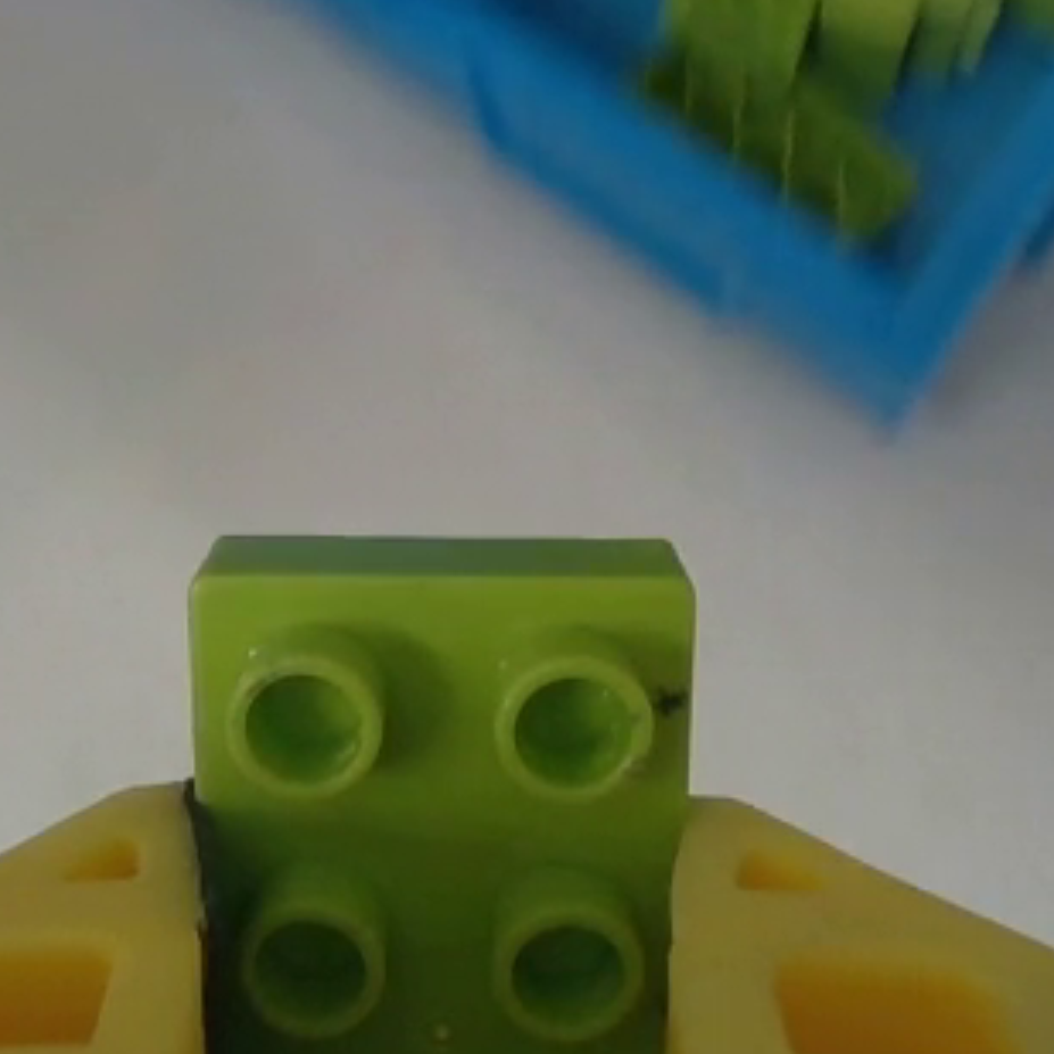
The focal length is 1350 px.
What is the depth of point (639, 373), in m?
0.31
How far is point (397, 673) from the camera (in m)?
0.08
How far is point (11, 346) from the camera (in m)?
0.34
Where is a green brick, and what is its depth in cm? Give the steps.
Pixel: (438, 724)
Edge pixels: (206, 878), (670, 878)
Size in pixels = 670 - 206 = 464 px
Actual size: about 2.9 cm
Depth = focal length * actual size / size in pixels = 1350 * 2.9 / 464 = 8.4 cm
